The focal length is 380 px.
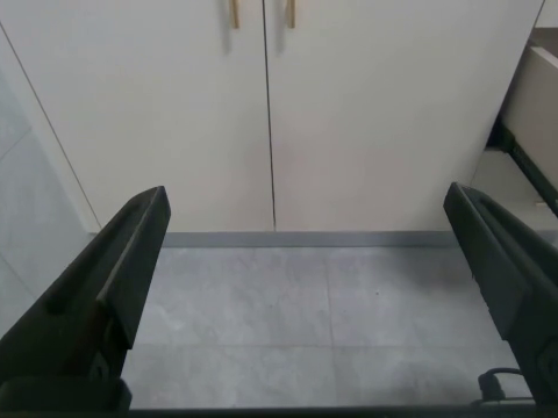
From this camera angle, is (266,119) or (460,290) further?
(460,290)

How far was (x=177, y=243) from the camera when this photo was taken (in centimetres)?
103.3

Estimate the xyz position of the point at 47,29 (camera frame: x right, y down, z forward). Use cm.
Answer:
(-36.6, -28.3, 60.6)

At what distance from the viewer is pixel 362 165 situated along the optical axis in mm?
783

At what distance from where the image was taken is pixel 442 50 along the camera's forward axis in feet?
2.046

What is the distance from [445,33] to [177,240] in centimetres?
77.1

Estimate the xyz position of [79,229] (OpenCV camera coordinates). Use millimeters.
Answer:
(-463, 48, 888)

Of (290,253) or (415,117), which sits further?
(290,253)

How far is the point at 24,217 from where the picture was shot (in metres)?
0.706

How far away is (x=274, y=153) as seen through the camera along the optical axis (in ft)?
2.515

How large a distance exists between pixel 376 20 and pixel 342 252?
588 mm

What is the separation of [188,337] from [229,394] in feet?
0.534

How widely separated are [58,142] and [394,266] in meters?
0.811

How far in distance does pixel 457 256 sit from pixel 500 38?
0.559 metres

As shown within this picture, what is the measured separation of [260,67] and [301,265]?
0.526 metres

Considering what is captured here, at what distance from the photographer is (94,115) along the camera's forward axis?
27.85 inches

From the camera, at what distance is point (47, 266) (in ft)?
2.509

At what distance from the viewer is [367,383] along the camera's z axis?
0.772 m

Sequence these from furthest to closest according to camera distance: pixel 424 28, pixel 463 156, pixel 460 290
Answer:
pixel 460 290 > pixel 463 156 > pixel 424 28

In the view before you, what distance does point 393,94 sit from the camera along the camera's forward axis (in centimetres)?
67.7

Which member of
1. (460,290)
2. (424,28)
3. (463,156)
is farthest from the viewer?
(460,290)

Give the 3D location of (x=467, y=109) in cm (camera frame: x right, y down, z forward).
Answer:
(34.2, -18.0, 69.5)
